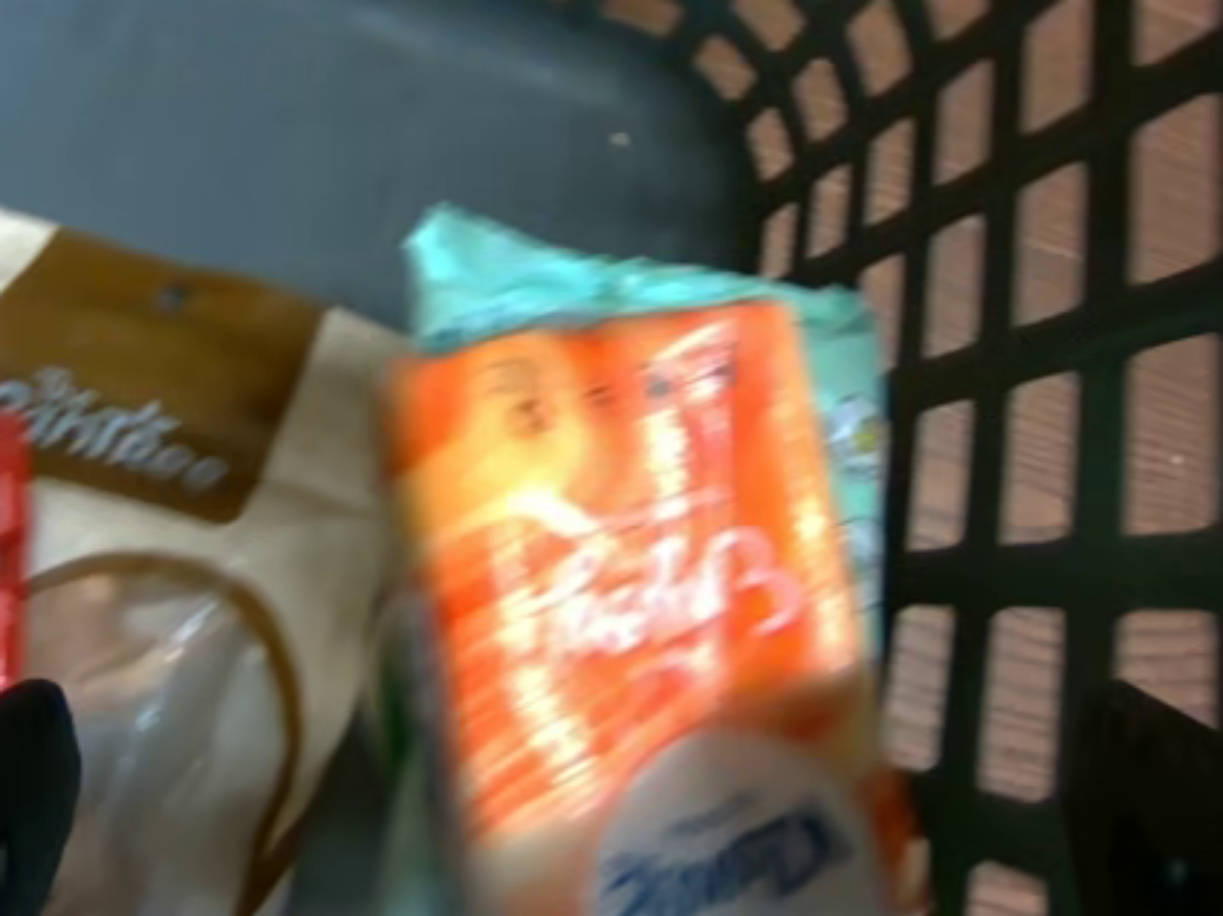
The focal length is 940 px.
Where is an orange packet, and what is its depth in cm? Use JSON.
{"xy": [677, 787], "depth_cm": 10.5}
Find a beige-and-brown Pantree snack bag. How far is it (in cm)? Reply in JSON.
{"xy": [189, 382], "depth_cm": 21.2}
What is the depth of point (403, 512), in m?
0.108
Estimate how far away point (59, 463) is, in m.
0.193
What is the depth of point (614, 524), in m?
0.108
